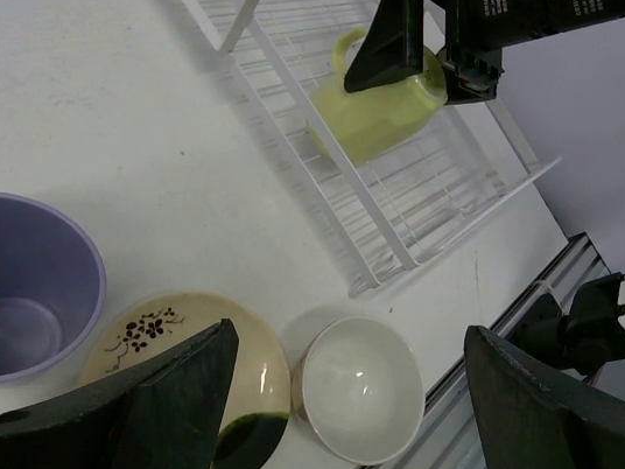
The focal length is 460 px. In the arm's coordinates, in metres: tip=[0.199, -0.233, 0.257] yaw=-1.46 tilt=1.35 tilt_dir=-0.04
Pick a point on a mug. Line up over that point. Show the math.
Mug: at (370, 120)
Going straight down, the gripper lands at: (172, 413)
Gap right in the picture ≈ 0.093 m
Gap up in the picture ≈ 0.238 m
Picture right, in the arm's axes = (cos(yaw), sin(yaw)) = (cos(-1.46), sin(-1.46)) = (0.111, -0.994)
Picture up, in the arm's axes = (-sin(yaw), cos(yaw)) = (0.994, 0.111)
Move = gap right × picture right + gap up × picture up = 0.093 × (0.111, -0.994) + 0.238 × (0.994, 0.111) = (0.247, -0.066) m
Goal = tip + move = (0.199, -0.233) + (0.247, -0.066) = (0.446, -0.299) m
Length of the move = √(0.247² + (-0.066)²) = 0.256 m
Already lined up (within 0.02 m)? 0.256 ≥ 0.02, so no
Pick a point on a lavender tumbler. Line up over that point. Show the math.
Lavender tumbler: at (50, 280)
Going straight down, the gripper lands at: (172, 413)
Gap right in the picture ≈ -0.096 m
Gap up in the picture ≈ 0.069 m
Picture right, in the arm's axes = (cos(yaw), sin(yaw)) = (cos(-1.46), sin(-1.46)) = (0.111, -0.994)
Picture up, in the arm's axes = (-sin(yaw), cos(yaw)) = (0.994, 0.111)
Move = gap right × picture right + gap up × picture up = -0.096 × (0.111, -0.994) + 0.069 × (0.994, 0.111) = (0.058, 0.103) m
Goal = tip + move = (0.199, -0.233) + (0.058, 0.103) = (0.257, -0.130) m
Length of the move = √(0.058² + 0.103²) = 0.118 m
Already lined up (within 0.02 m)? 0.118 ≥ 0.02, so no
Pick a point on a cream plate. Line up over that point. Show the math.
Cream plate: at (258, 406)
Going straight down, the gripper lands at: (172, 413)
Gap right in the picture ≈ 0.065 m
Gap up in the picture ≈ 0.011 m
Picture right, in the arm's axes = (cos(yaw), sin(yaw)) = (cos(-1.46), sin(-1.46)) = (0.111, -0.994)
Picture up, in the arm's axes = (-sin(yaw), cos(yaw)) = (0.994, 0.111)
Move = gap right × picture right + gap up × picture up = 0.065 × (0.111, -0.994) + 0.011 × (0.994, 0.111) = (0.018, -0.063) m
Goal = tip + move = (0.199, -0.233) + (0.018, -0.063) = (0.217, -0.296) m
Length of the move = √(0.018² + (-0.063)²) = 0.066 m
Already lined up (within 0.02 m)? 0.066 ≥ 0.02, so no
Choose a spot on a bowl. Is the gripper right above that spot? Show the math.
Bowl: at (357, 389)
Going straight down, the gripper lands at: (172, 413)
Gap right in the picture ≈ 0.159 m
Gap up in the picture ≈ 0.036 m
Picture right, in the arm's axes = (cos(yaw), sin(yaw)) = (cos(-1.46), sin(-1.46)) = (0.111, -0.994)
Picture up, in the arm's axes = (-sin(yaw), cos(yaw)) = (0.994, 0.111)
Move = gap right × picture right + gap up × picture up = 0.159 × (0.111, -0.994) + 0.036 × (0.994, 0.111) = (0.053, -0.154) m
Goal = tip + move = (0.199, -0.233) + (0.053, -0.154) = (0.252, -0.387) m
Length of the move = √(0.053² + (-0.154)²) = 0.163 m
Lined up (within 0.02 m)? 0.163 ≥ 0.02, so no
